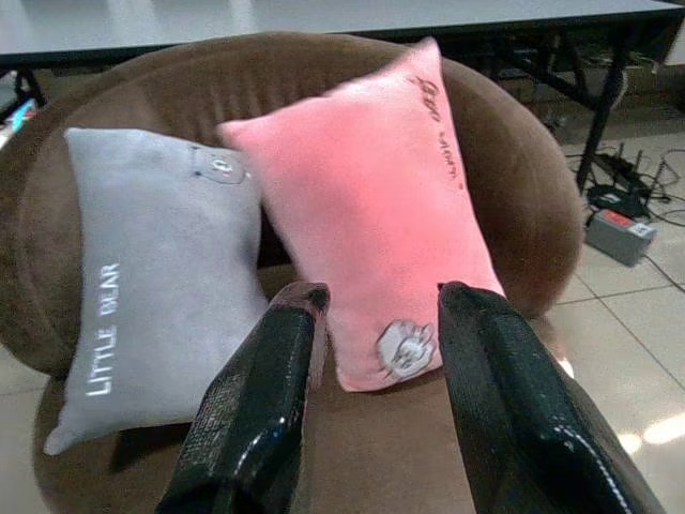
Camera-to-spot at pixel (57, 305) range, in inches? Format: JSON -> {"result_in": 22.1}
Judging from the image, how far is the spot at pixel (66, 134) from the spot at pixel (304, 319), in inches? Format: JSON -> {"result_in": 26.3}
hey which is further back, the spot at pixel (554, 377) or the spot at pixel (66, 134)
Format: JSON -> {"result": "spot at pixel (66, 134)"}
Is the spot at pixel (304, 319) farther from the camera than the spot at pixel (171, 272), or is it the other way around? Format: JSON -> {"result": "spot at pixel (171, 272)"}
Please determine how far apart the spot at pixel (554, 377) and the spot at pixel (57, 305) are. (in inches) Format: JSON -> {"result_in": 25.5}
Give me the depth of the spot at pixel (632, 330). (in inches) Format: JSON -> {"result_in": 45.2}
i need the depth for the spot at pixel (143, 373)
(in inches) Format: JSON -> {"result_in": 18.2}
